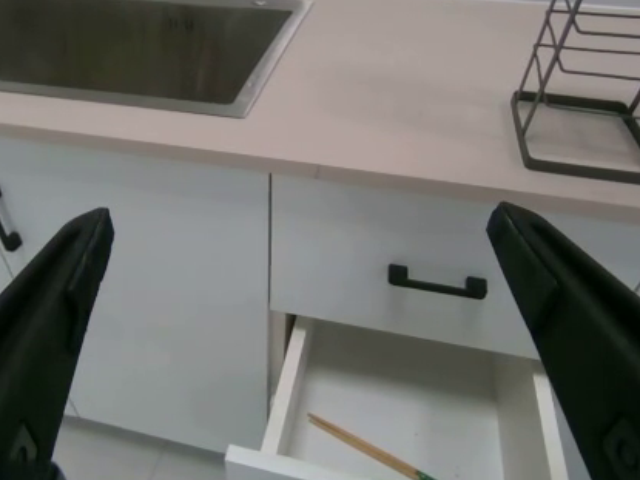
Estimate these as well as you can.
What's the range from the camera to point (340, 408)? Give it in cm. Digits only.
73.3

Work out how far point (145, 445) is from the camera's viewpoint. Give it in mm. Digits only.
981

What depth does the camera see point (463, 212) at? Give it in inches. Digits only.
20.0

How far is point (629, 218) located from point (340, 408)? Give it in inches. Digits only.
17.5

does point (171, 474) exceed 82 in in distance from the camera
no

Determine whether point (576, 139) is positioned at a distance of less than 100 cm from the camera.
yes

